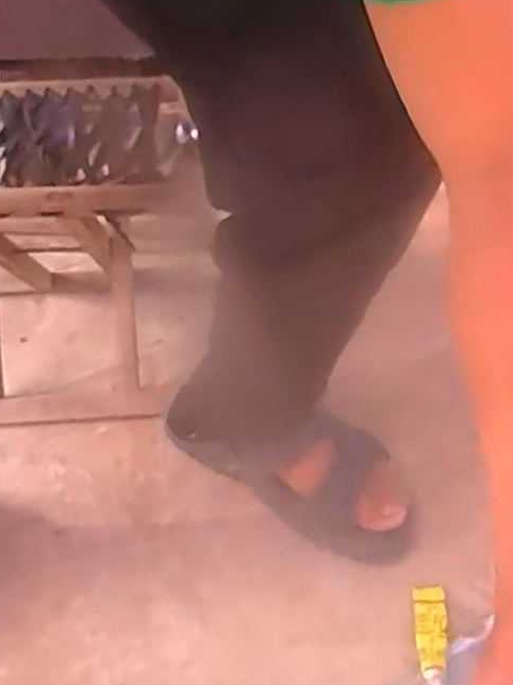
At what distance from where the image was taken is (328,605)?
2.189 feet

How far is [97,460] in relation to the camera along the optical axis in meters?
0.794

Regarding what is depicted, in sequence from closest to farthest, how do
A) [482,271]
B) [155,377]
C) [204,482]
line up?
[482,271]
[204,482]
[155,377]

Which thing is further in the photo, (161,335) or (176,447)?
(161,335)

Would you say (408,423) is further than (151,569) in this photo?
Yes

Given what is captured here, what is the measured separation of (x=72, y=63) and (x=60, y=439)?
85.7 cm

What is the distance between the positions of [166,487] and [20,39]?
977 millimetres

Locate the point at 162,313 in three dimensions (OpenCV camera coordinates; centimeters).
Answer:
(-12.0, -3.7, 91.2)

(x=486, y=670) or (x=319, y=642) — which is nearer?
(x=486, y=670)

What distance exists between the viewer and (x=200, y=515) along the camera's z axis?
0.736m

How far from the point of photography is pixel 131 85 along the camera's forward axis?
795mm

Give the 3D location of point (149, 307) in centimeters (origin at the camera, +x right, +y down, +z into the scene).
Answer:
(-13.6, -4.5, 91.2)

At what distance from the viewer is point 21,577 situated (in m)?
0.703

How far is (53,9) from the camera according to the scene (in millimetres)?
1334

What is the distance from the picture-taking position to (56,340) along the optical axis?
0.926 metres

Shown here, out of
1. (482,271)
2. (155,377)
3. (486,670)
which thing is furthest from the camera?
(155,377)

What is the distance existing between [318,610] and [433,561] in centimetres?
12.1

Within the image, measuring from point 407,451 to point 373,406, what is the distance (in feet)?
0.258

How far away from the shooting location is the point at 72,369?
2.932ft

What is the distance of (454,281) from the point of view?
34.1 cm

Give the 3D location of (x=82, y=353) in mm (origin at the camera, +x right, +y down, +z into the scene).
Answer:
(-221, 13, 912)

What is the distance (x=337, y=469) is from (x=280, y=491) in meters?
0.063

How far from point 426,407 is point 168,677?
405 mm
